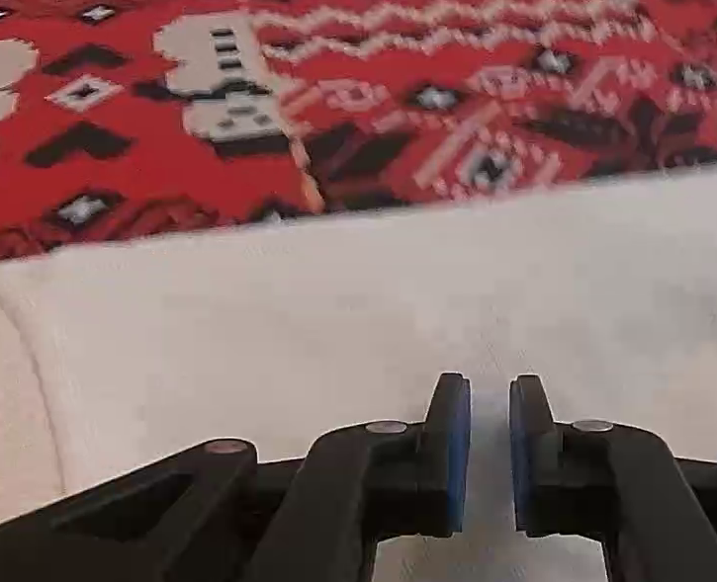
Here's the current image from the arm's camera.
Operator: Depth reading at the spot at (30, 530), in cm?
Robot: It's roughly 7.3 cm from the lens.
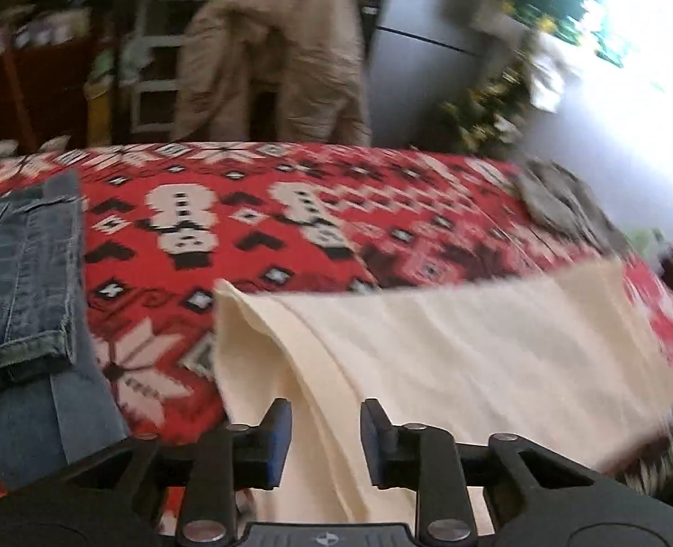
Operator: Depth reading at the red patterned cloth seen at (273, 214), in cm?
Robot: It's roughly 39.5 cm from the lens.
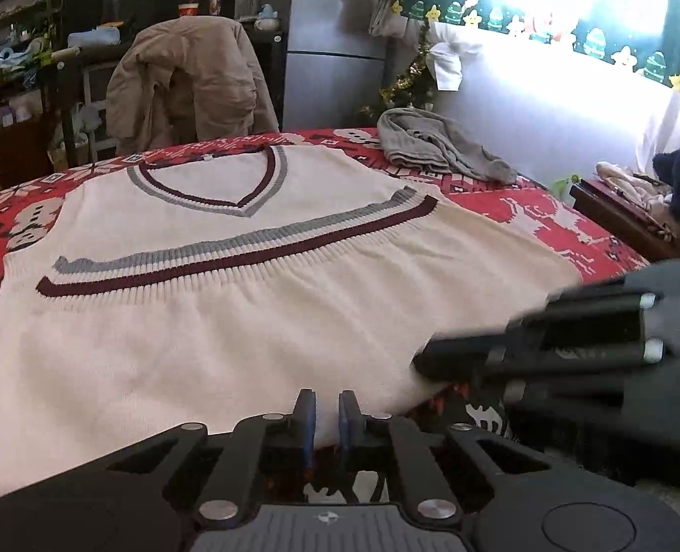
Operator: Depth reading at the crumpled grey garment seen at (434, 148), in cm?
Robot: It's roughly 50.8 cm from the lens.
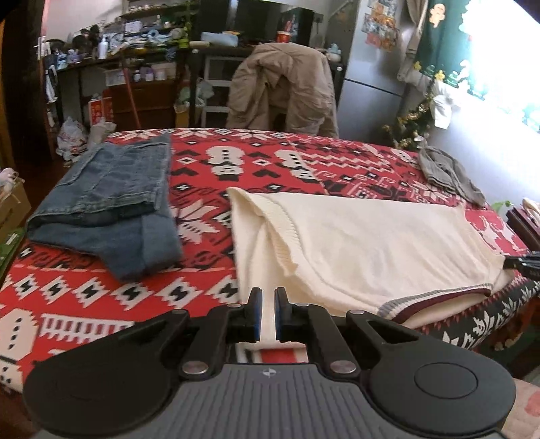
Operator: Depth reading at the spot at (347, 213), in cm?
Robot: It's roughly 30.9 cm from the lens.
